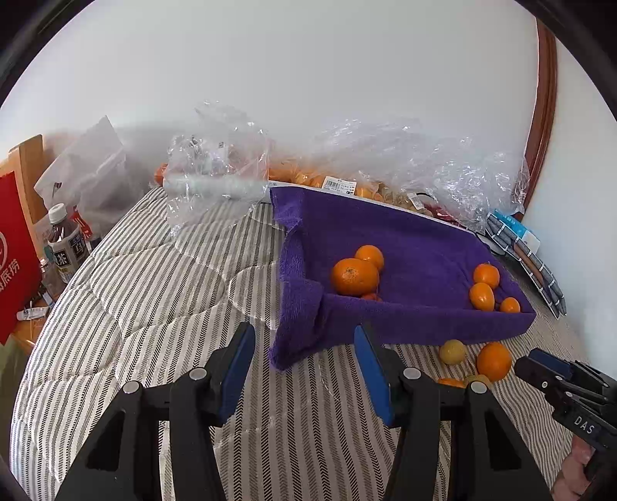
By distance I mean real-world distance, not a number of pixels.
The spot at pixel (262, 289) and the spot at pixel (277, 189): distance? Use a full sentence.

The segment joining the spot at pixel (262, 289) and the spot at pixel (277, 189) has a length of 150 millimetres.

Depth estimate for the spot at pixel (184, 162), please. Use a full sentence.

The spot at pixel (184, 162) sits 245 millimetres from the camera.

Estimate the camera's range to the spot at pixel (117, 243). Use a full sentence.

Looking through the camera, the spot at pixel (117, 243) is about 207 millimetres away.

Could you estimate how far the spot at pixel (262, 289) is from the camera? Use a full sentence.

The range from the camera to the spot at pixel (262, 289) is 205 millimetres.

Tell which is farther away: the spot at pixel (277, 189) or the spot at pixel (487, 351). Use a full sentence.

In this photo, of the spot at pixel (277, 189) and the spot at pixel (487, 351), the more distant one is the spot at pixel (277, 189).

depth of the spot at pixel (227, 271)
Use a full sentence.

The distance between the camera and the spot at pixel (227, 271) comes out to 215 millimetres.

Is the spot at pixel (262, 83) more than 200 millimetres from where the picture was taken? Reply YES or NO.

YES

